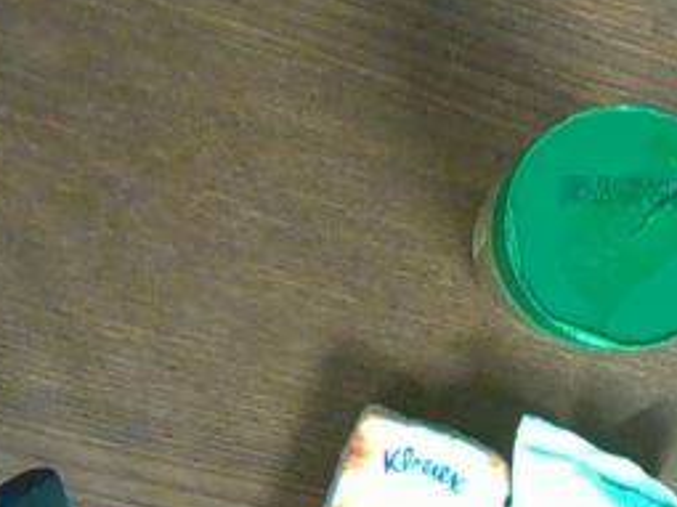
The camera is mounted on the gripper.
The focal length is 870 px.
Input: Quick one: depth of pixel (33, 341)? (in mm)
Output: 313 mm
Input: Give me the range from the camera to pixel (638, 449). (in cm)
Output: 29.6 cm
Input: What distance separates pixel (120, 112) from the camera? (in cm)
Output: 31.8 cm
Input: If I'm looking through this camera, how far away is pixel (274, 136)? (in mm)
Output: 314 mm
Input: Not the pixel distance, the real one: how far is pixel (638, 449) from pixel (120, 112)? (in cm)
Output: 21.7 cm
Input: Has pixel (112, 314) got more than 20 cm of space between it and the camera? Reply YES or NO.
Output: YES
